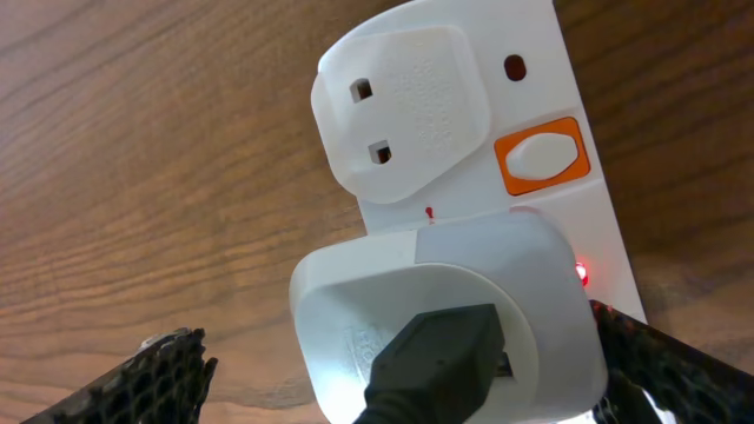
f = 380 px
1. How much further along its pointing direction must the tool tip go to reach the level of the orange switch @ [541, 156] in meters? Roughly is fine.
0.02 metres
2. To point directly at the orange switch @ [541, 156], which way does the arm need to shift in the wrist camera view, upward or downward?
up
3. Identify whether the black plug @ [442, 352] is left or right of the gripper in the image.
right
